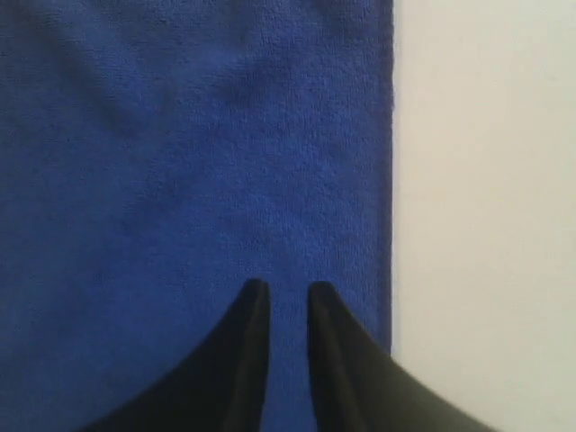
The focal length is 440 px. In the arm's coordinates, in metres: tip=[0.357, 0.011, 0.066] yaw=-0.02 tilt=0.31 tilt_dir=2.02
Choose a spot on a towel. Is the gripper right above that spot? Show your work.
Towel: at (180, 162)
Where the gripper would land: (303, 264)
Error right in the image ≈ -0.052 m
Error up in the image ≈ 0.040 m
Image right, in the arm's axes = (cos(yaw), sin(yaw)) = (cos(-0.02), sin(-0.02)) = (1.000, -0.020)
Image up, in the arm's axes = (-sin(yaw), cos(yaw)) = (0.020, 1.000)
Move = error right * image right + error up * image up = -0.052 * (1.000, -0.020) + 0.040 * (0.020, 1.000) = (-0.051, 0.041) m
New position = tip + move = (0.357, 0.011) + (-0.051, 0.041) = (0.306, 0.052) m
Length of the move = sqrt((-0.051)^2 + 0.041^2) = 0.065 m
Lined up (within 0.02 m)? 0.065 >= 0.02, so no
